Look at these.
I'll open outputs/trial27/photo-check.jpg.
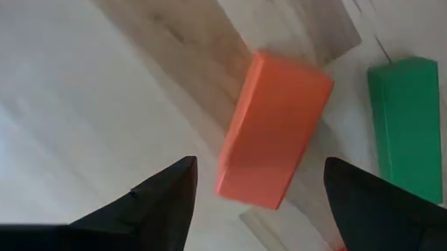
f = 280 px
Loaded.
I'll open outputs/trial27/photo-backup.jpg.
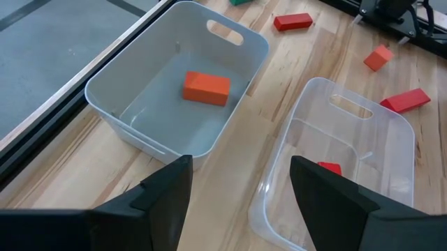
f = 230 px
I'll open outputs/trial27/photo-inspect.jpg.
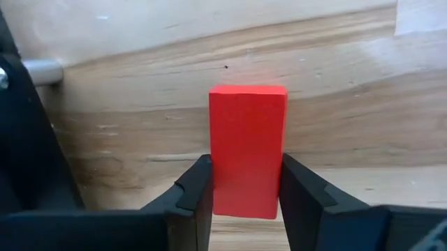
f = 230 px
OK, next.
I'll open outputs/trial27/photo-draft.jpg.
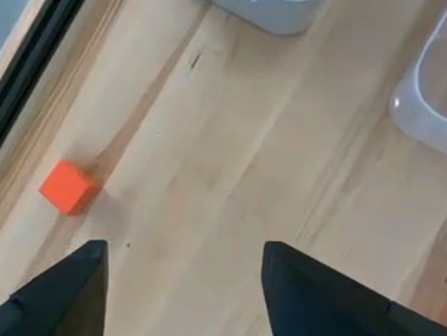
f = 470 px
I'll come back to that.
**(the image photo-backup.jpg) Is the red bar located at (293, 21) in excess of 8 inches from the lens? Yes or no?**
Yes

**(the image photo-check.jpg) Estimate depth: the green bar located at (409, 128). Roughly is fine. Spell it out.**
Five inches

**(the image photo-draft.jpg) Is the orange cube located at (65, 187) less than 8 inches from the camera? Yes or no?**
No

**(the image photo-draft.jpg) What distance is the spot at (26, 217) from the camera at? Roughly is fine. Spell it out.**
Fourteen inches

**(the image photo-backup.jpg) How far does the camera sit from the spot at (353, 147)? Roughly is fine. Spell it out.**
Fourteen inches

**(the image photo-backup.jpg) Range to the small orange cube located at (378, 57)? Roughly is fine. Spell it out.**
Sixteen inches

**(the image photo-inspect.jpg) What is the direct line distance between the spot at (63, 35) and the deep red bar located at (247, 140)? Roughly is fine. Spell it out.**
Four inches

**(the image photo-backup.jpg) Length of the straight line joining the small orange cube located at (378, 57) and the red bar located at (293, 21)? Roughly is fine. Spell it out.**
Seven inches

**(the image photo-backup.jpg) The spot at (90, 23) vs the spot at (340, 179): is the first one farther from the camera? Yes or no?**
Yes

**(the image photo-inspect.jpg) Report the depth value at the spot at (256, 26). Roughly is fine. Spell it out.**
Four inches

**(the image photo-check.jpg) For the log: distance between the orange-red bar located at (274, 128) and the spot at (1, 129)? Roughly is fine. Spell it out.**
Five inches

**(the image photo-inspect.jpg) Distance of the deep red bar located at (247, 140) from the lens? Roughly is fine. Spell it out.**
Four inches

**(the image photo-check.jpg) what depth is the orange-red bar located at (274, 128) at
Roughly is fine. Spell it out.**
Four inches

